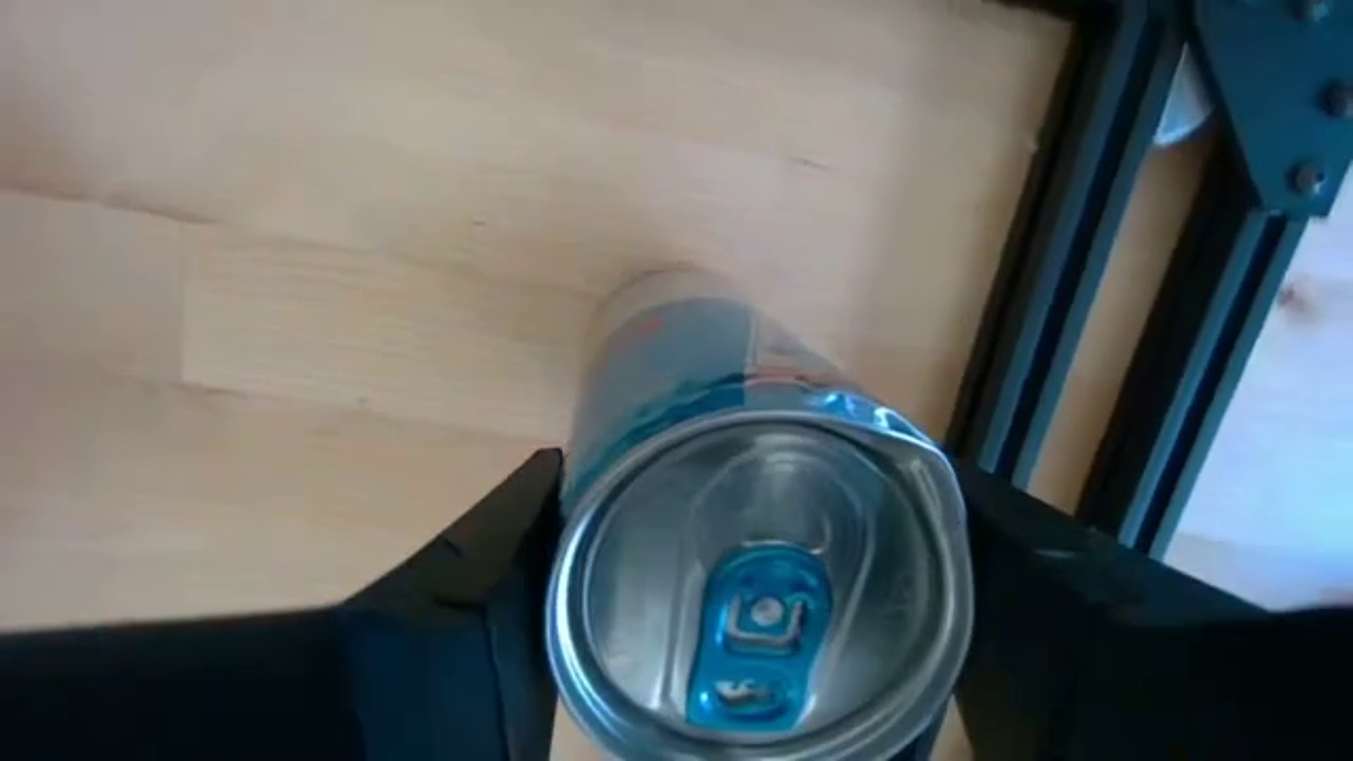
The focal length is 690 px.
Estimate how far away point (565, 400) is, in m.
0.211
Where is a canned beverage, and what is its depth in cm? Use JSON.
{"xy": [757, 616], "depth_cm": 8.0}
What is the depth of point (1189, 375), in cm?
20.9
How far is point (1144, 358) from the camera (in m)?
0.218
